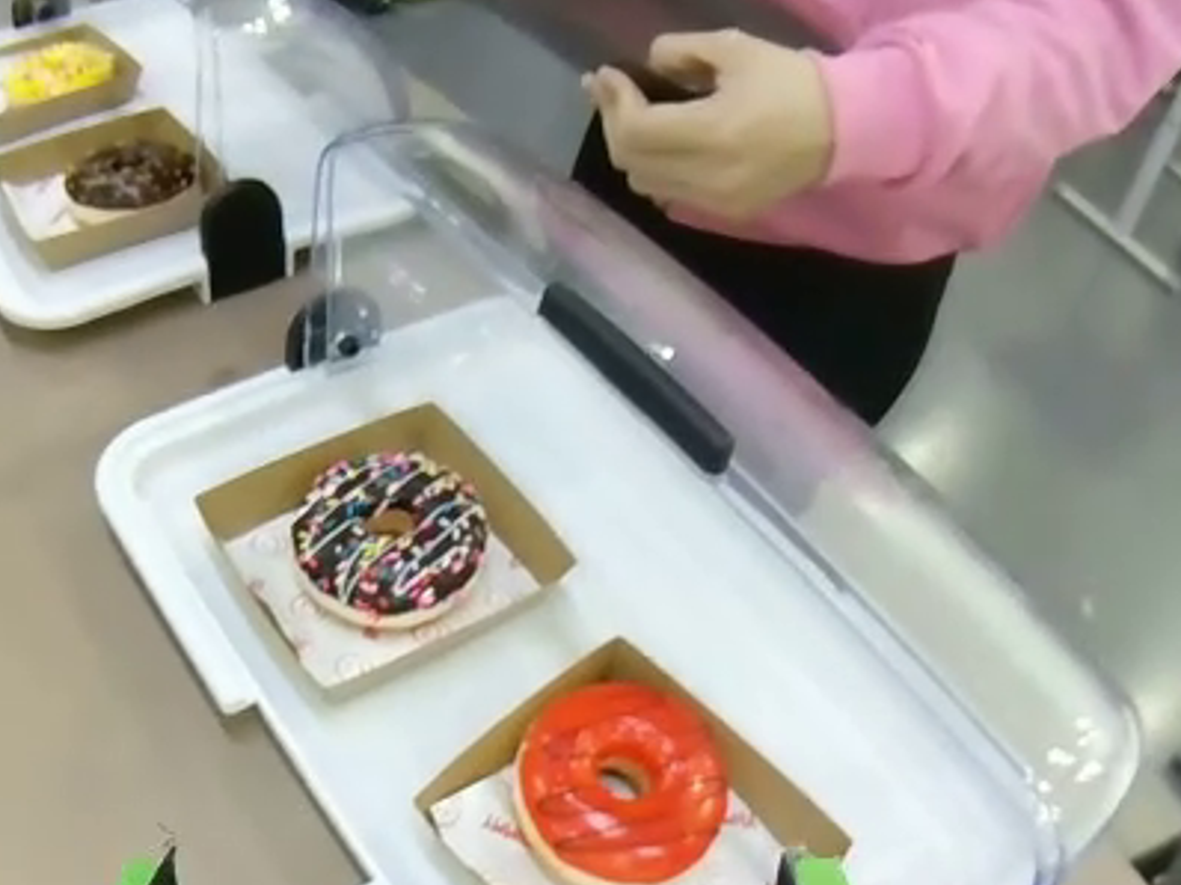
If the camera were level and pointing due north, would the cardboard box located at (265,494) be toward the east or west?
west

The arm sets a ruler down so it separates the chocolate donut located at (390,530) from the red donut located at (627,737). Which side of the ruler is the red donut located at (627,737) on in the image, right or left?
right

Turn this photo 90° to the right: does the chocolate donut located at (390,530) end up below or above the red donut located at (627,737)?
above

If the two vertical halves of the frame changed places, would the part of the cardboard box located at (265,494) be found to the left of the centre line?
no

